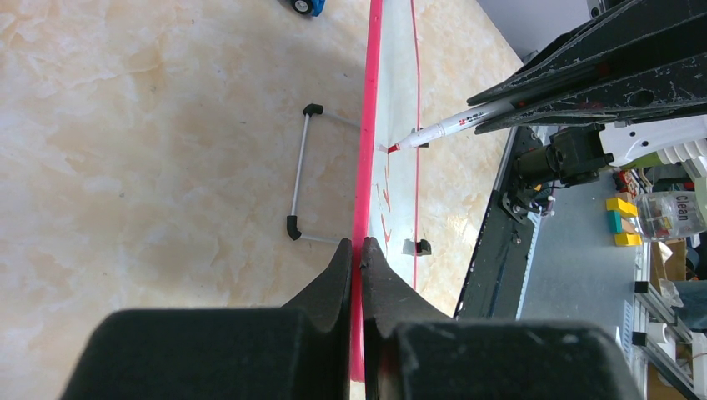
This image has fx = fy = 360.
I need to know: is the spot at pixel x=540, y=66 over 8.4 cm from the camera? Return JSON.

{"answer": true}

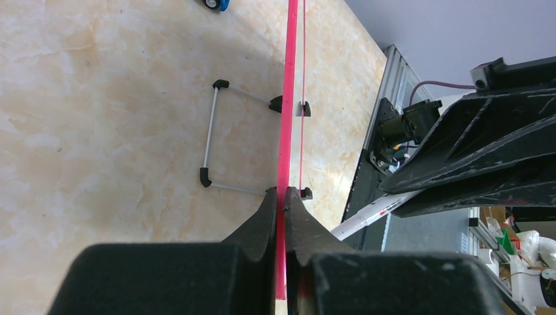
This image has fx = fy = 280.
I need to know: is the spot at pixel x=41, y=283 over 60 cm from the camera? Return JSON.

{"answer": false}

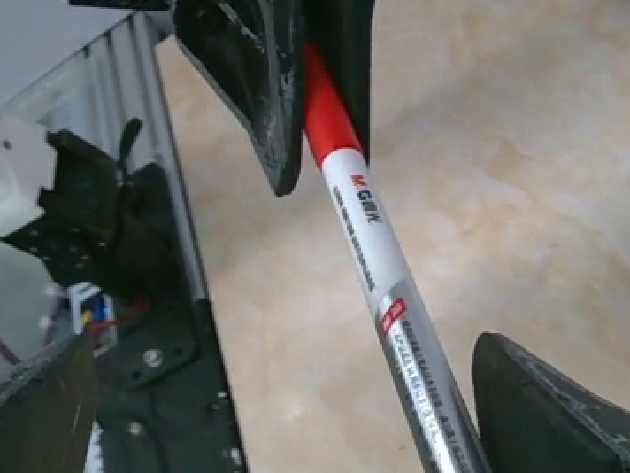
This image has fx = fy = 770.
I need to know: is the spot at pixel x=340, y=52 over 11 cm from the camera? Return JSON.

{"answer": true}

